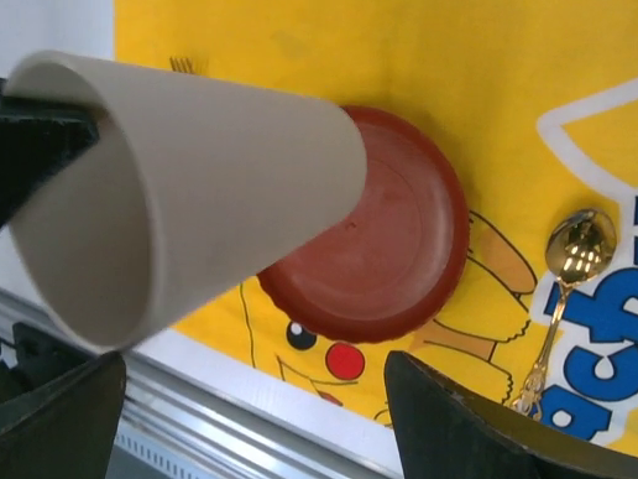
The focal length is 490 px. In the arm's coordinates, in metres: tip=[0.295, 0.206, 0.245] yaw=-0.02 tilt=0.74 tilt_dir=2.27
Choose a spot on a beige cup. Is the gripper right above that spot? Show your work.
Beige cup: pixel (209, 177)
Spot straight below the gripper: (426, 226)
Offset right in the image: about -0.008 m
Offset up in the image: about 0.054 m
Image right, in the arm's axes = (cos(yaw), sin(yaw)) = (cos(-0.02), sin(-0.02)) = (1.000, -0.020)
Image up, in the arm's axes = (-sin(yaw), cos(yaw)) = (0.020, 1.000)
Move = offset right * image right + offset up * image up = -0.008 * (1.000, -0.020) + 0.054 * (0.020, 1.000) = (-0.007, 0.054) m
Goal = tip + move = (0.295, 0.206) + (-0.007, 0.054) = (0.288, 0.260) m
Distance to move = sqrt((-0.007)^2 + 0.054^2) = 0.054 m
Lined up (within 0.02 m)? 0.054 >= 0.02, so no
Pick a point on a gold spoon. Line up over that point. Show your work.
Gold spoon: pixel (580, 249)
Spot straight below the gripper: (426, 226)
Offset right in the image: about 0.092 m
Offset up in the image: about 0.000 m
Image right, in the arm's axes = (cos(yaw), sin(yaw)) = (cos(-0.02), sin(-0.02)) = (1.000, -0.020)
Image up, in the arm's axes = (-sin(yaw), cos(yaw)) = (0.020, 1.000)
Move = offset right * image right + offset up * image up = 0.092 * (1.000, -0.020) + 0.000 * (0.020, 1.000) = (0.092, -0.002) m
Goal = tip + move = (0.295, 0.206) + (0.092, -0.002) = (0.387, 0.204) m
Distance to move = sqrt(0.092^2 + (-0.002)^2) = 0.092 m
Lined up before moving (within 0.02 m)? 0.092 >= 0.02, so no
